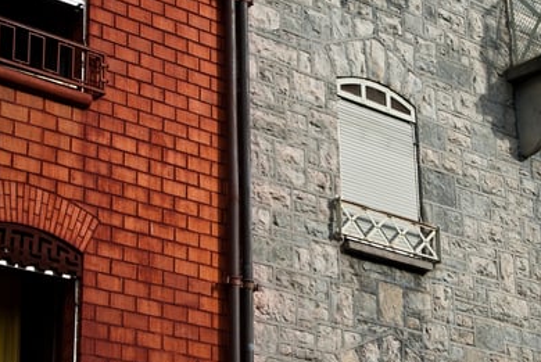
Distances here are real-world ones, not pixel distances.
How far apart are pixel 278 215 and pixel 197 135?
1317mm

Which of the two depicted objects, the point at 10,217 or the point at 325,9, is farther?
the point at 325,9

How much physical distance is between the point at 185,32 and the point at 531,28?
6.00m

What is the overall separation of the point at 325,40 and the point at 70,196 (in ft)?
14.7

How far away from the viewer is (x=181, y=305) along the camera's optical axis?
606 inches

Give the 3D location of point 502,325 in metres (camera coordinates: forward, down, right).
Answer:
(18.60, 1.80, 2.90)

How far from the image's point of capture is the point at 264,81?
677 inches

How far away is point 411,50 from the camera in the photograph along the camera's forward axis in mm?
19052

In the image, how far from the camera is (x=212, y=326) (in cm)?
1559

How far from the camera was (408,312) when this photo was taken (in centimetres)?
1759

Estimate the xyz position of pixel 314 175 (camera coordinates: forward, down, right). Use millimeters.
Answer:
(17306, -64, 505)

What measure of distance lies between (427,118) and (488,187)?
1.26 m

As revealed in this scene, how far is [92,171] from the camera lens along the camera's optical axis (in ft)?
49.9

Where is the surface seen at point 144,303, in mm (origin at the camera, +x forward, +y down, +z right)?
(15110, 1226, -1260)

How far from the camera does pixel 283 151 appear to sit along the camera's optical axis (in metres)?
17.0

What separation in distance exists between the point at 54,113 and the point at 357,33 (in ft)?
15.8

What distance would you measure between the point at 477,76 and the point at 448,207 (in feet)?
6.85

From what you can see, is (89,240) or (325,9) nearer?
(89,240)

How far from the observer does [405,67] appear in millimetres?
18887

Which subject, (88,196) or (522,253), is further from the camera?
(522,253)

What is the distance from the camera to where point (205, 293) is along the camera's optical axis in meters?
15.7
